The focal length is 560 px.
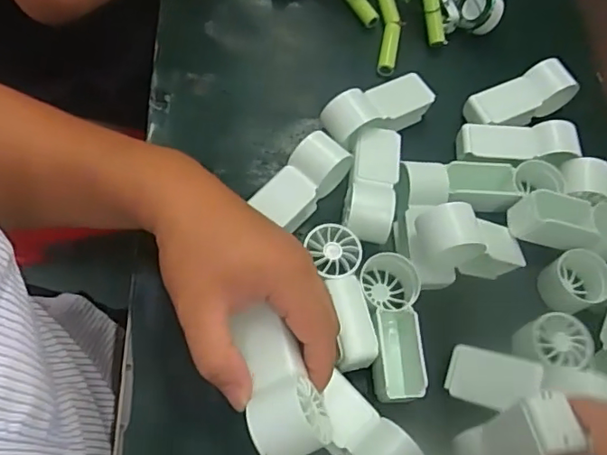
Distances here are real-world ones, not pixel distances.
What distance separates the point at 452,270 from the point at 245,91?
22.2 cm

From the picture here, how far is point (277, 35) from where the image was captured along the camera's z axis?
0.485m

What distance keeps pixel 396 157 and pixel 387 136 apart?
17 mm

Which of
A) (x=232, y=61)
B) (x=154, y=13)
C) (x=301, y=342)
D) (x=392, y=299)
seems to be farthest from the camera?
(x=154, y=13)

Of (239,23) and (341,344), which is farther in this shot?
(239,23)

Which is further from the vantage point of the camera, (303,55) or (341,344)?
(303,55)

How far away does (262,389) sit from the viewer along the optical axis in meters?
0.301

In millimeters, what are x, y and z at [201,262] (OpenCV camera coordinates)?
(-54, 19, 297)

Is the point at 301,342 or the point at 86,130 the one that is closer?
the point at 301,342

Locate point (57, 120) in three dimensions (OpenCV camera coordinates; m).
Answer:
(-0.155, -0.068, 0.352)

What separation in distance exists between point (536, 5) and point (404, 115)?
1.138 ft

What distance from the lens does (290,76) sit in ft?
1.553

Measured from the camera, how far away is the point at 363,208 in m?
0.388

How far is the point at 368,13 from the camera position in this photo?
1.633 ft

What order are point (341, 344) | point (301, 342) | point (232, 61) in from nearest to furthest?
point (301, 342) < point (341, 344) < point (232, 61)

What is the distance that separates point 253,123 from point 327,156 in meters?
0.095

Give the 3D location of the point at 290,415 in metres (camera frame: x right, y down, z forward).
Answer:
(-0.007, 0.096, 0.283)

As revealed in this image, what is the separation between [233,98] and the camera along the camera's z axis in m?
0.457

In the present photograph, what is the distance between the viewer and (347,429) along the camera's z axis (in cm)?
32.8

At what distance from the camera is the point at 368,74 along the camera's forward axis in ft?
1.536

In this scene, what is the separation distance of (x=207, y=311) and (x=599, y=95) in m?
0.427

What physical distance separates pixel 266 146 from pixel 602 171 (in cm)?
26.0

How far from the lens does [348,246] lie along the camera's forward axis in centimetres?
37.1
